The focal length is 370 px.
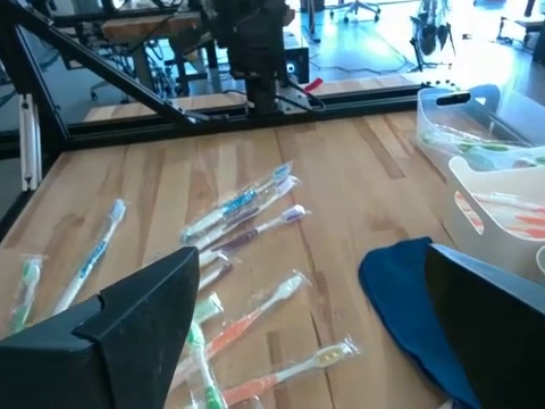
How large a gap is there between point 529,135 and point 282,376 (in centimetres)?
46.9

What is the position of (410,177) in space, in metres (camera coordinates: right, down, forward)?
(0.194, -0.038, 0.512)

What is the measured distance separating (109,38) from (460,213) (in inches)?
62.40

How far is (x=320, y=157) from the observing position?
57.5 cm

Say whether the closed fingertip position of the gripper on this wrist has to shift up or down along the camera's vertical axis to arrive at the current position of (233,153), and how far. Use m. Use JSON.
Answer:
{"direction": "up", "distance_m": 0.099}

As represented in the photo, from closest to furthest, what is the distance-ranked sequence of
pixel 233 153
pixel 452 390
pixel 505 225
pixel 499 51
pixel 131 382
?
pixel 131 382, pixel 452 390, pixel 505 225, pixel 233 153, pixel 499 51

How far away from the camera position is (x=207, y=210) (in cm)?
49.0

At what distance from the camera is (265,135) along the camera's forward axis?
64.3 centimetres

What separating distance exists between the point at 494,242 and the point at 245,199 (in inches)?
11.67

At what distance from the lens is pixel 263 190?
1.696 feet

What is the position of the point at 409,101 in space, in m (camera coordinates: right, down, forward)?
(0.253, -0.190, 0.672)

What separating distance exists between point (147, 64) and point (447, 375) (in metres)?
1.672

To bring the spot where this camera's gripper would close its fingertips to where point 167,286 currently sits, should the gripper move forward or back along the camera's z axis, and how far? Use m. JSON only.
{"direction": "back", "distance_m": 0.025}

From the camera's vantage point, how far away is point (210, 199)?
0.511 metres

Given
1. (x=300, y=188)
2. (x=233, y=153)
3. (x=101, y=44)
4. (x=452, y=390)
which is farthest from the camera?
(x=101, y=44)

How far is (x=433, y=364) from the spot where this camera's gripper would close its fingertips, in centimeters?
24.4

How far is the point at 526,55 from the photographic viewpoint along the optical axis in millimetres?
3213

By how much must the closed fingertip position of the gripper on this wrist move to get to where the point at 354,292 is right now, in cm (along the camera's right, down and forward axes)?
(6.8, 7.0, 25.8)

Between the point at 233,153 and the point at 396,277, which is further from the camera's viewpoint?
the point at 233,153

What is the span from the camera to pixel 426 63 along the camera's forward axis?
3048 mm

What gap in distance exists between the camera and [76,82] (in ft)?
10.726

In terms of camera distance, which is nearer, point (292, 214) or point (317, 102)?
point (292, 214)

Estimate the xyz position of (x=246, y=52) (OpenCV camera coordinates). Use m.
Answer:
(-0.040, -0.238, 0.578)

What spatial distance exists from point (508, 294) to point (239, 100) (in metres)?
0.720

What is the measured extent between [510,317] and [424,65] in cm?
340.0

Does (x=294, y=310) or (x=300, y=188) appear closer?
(x=294, y=310)

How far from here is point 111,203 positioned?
518 mm
